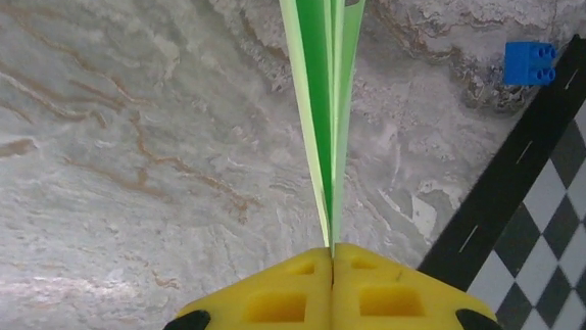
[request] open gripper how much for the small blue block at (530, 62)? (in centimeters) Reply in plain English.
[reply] Measured across, the small blue block at (530, 62) comes to 3.7 centimeters.
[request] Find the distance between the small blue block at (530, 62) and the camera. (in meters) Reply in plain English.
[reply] In camera coordinates, the small blue block at (530, 62) has a depth of 0.292 meters.
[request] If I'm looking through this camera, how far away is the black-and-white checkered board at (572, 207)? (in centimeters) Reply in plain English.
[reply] From the lens, the black-and-white checkered board at (572, 207) is about 30.5 centimeters away.
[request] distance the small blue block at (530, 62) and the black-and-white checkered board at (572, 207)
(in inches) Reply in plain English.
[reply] The estimated distance from the black-and-white checkered board at (572, 207) to the small blue block at (530, 62) is 4.6 inches.
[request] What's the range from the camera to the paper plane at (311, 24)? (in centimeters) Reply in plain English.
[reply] The paper plane at (311, 24) has a depth from the camera of 8.9 centimeters.
